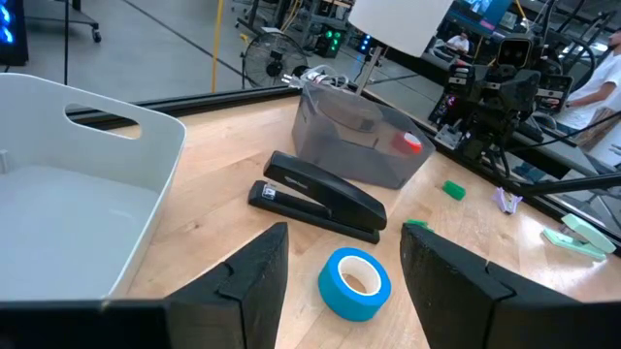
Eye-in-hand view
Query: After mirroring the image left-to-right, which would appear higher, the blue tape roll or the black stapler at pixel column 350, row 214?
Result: the black stapler
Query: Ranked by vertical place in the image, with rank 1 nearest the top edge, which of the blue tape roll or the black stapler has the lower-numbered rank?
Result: the black stapler
